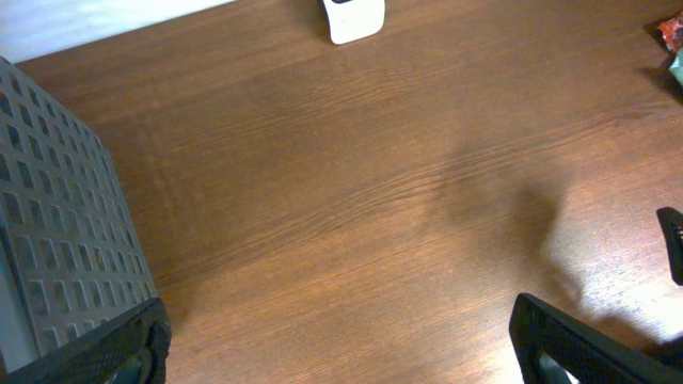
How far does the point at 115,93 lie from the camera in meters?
0.54

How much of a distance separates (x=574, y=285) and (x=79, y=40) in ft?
2.80

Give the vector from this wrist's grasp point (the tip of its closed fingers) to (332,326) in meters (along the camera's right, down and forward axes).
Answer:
(-0.013, 0.149, 0.377)

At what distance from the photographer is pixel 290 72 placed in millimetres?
560

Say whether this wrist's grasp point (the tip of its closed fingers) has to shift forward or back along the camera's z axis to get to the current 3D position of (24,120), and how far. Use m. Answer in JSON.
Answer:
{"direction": "forward", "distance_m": 0.215}

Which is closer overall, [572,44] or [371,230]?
[371,230]

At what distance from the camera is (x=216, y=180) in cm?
51.6

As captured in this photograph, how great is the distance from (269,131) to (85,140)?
236 millimetres

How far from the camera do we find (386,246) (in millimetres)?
500

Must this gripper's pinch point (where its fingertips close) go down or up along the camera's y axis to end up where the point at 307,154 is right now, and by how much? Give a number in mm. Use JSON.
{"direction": "up", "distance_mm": 93}

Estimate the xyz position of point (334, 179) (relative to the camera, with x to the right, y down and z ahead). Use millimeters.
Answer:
(-12, -20, 521)

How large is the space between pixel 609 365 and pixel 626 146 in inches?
25.09

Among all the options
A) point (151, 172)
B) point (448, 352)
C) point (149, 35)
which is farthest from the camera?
point (149, 35)

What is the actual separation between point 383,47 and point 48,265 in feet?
1.71

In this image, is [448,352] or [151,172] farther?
[151,172]

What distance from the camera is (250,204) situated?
1.671ft

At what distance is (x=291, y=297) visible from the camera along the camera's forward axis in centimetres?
48.1

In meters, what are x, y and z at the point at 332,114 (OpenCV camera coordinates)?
(-0.016, -0.123, 0.545)

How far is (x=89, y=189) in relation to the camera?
0.38 m

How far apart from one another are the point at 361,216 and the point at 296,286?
0.446 ft

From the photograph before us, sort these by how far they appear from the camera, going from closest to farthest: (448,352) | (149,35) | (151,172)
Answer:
(448,352), (151,172), (149,35)

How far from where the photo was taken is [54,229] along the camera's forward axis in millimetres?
288

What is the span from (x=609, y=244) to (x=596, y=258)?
1.25 inches

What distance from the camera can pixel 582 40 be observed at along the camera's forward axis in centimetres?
58.9

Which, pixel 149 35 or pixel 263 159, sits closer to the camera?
pixel 263 159

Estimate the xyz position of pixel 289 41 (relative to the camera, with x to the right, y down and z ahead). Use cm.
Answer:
(-8.8, -25.2, 57.2)

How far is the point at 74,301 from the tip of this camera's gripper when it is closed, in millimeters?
284
